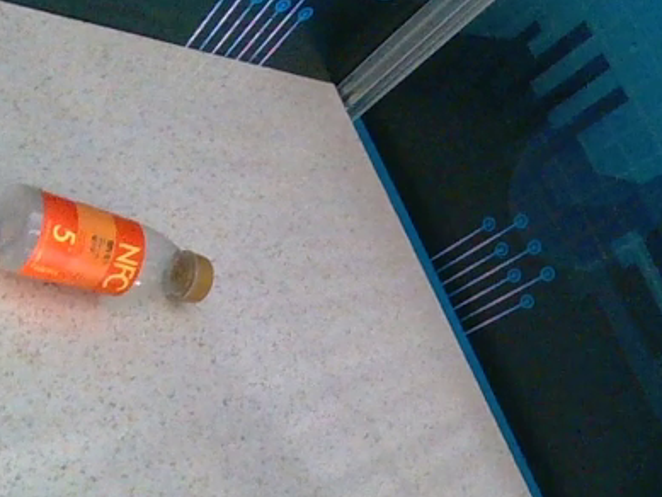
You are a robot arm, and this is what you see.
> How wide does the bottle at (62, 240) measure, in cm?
Approx. 5.5 centimeters.
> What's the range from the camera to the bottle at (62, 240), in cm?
Approx. 42.3 centimeters.
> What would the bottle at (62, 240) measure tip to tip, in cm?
Approx. 15.6 centimeters.
